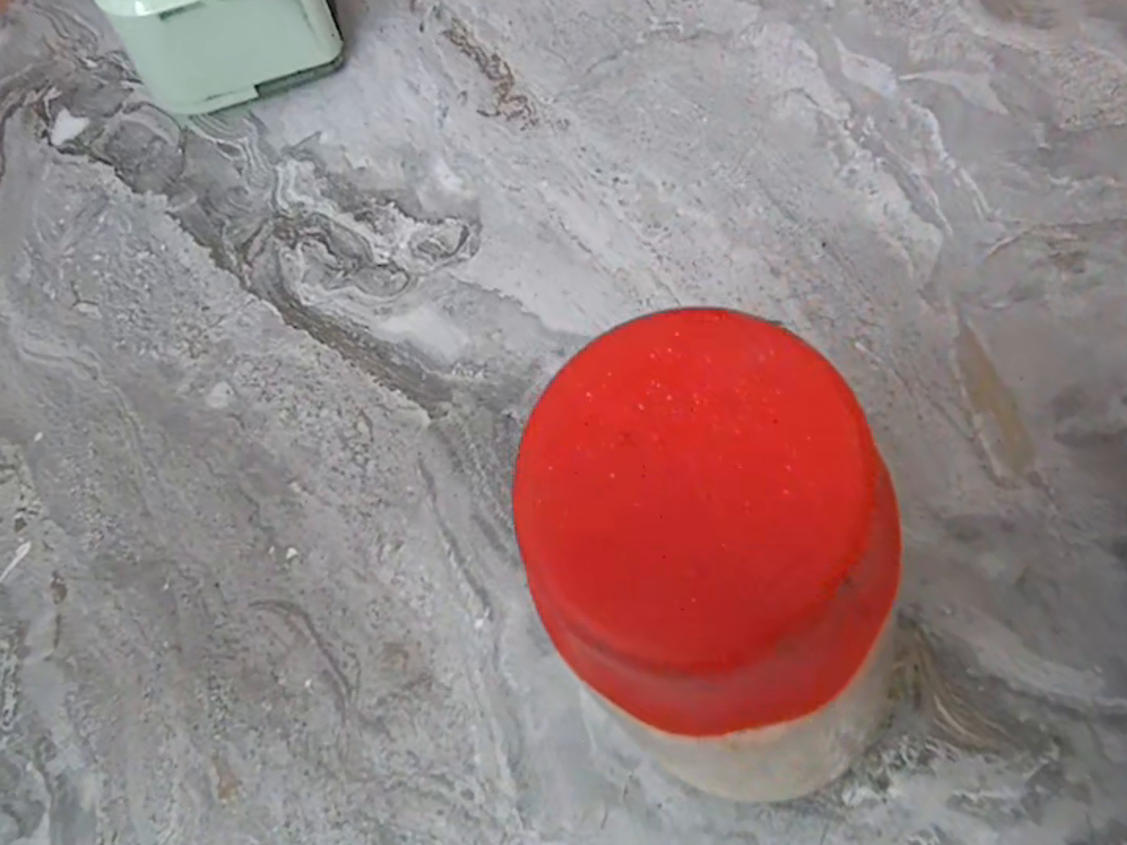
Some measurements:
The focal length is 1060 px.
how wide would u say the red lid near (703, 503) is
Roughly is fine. approx. 6 centimeters
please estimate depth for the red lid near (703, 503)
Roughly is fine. approx. 18 centimeters
